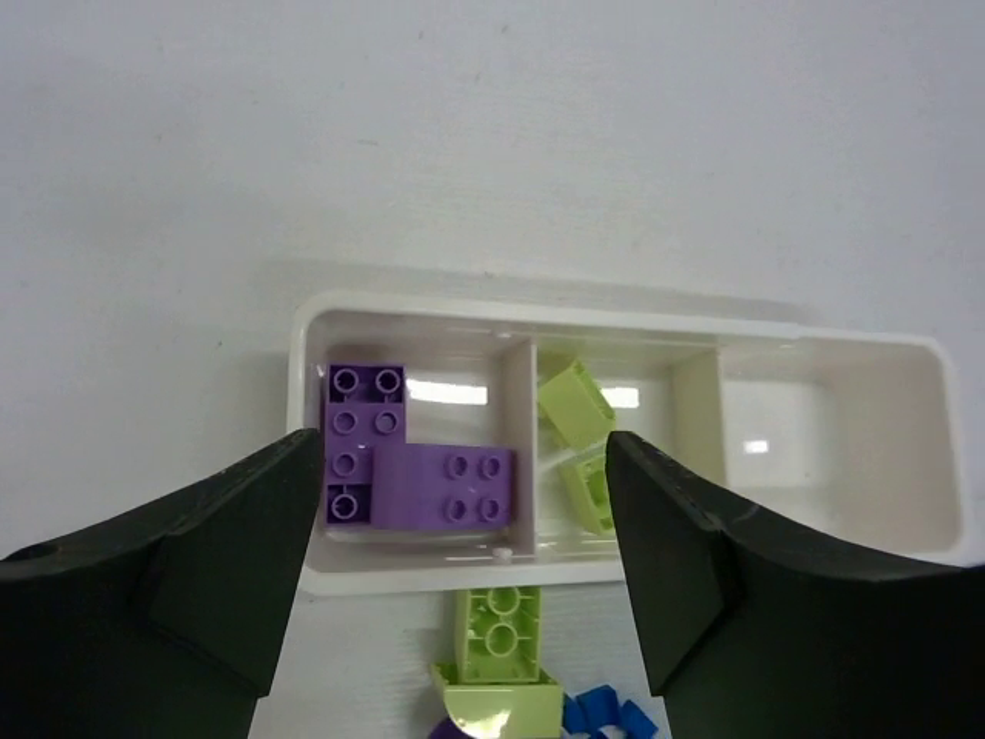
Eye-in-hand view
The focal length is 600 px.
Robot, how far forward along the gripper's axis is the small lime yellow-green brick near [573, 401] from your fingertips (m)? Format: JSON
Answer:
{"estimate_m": 0.065}
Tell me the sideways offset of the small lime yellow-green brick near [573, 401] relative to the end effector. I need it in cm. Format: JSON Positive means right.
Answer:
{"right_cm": 3.7}
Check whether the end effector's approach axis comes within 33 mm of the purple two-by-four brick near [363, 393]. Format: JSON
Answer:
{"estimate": false}
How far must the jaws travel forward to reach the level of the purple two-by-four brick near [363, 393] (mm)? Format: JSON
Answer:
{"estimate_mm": 65}
